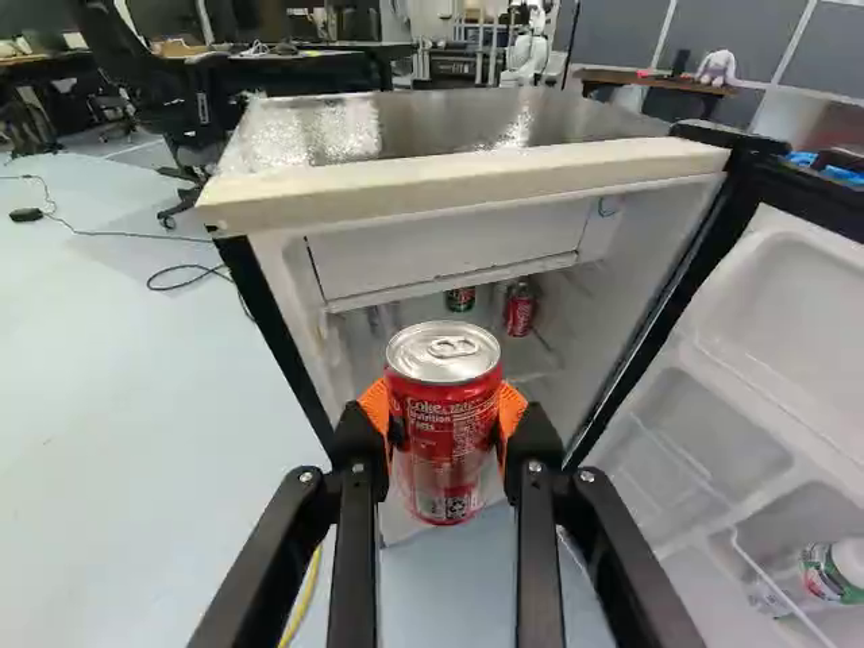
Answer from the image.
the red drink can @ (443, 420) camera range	15.1 cm
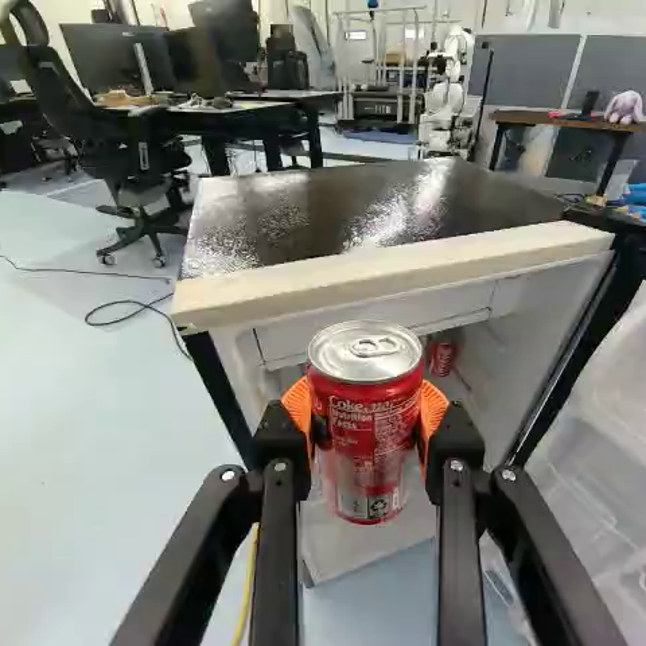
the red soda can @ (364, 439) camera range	15.3 cm
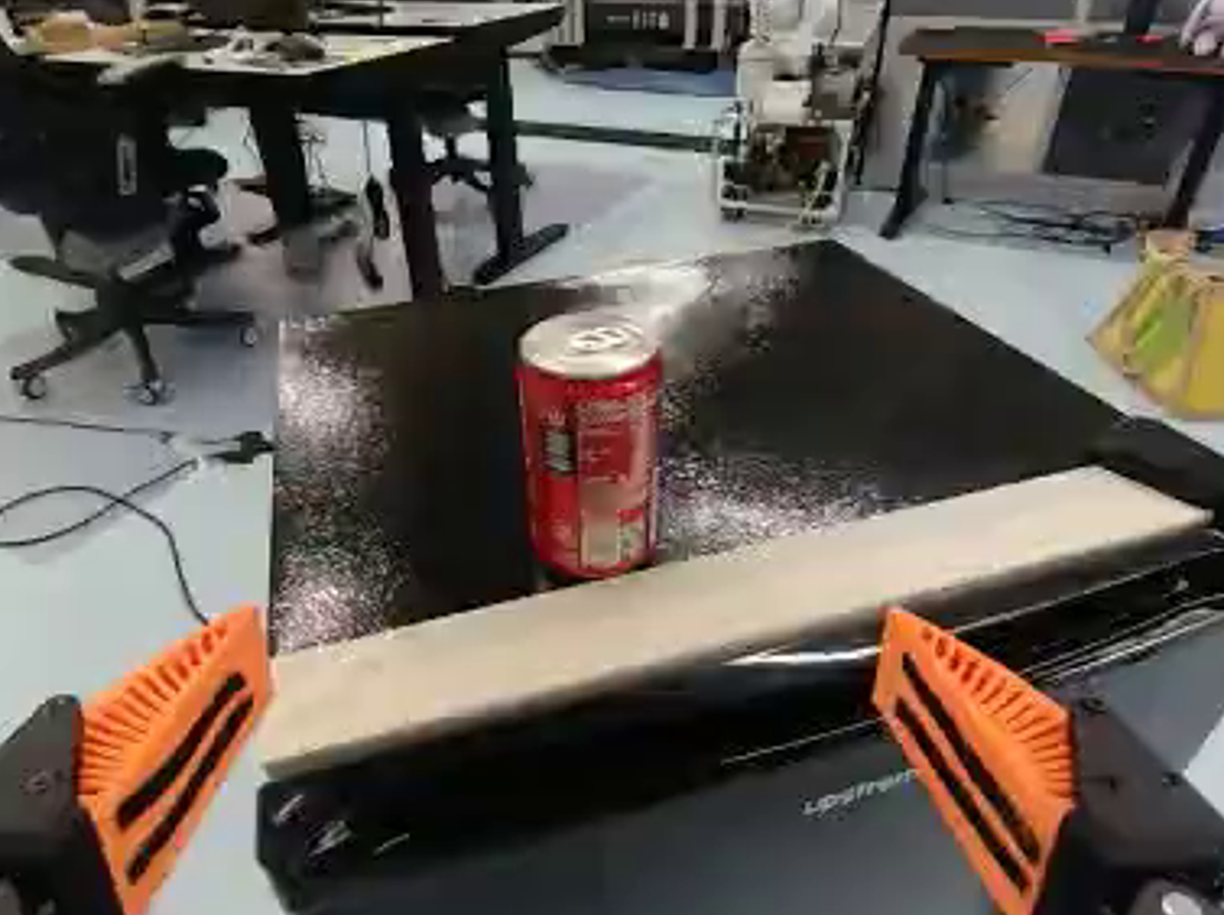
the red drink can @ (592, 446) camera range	30.0 cm
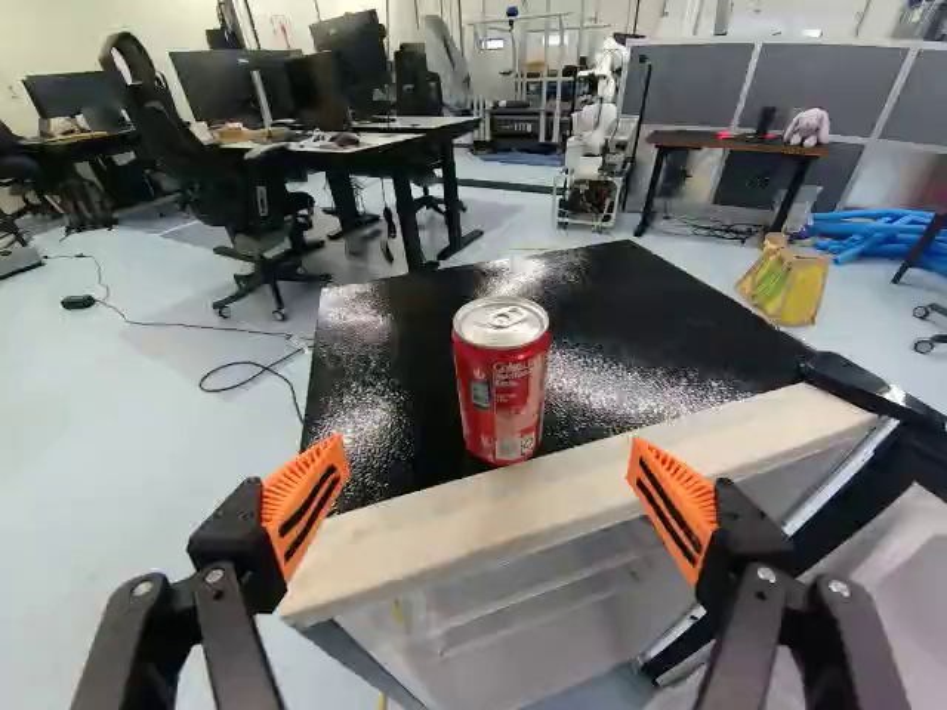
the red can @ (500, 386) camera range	19.8 cm
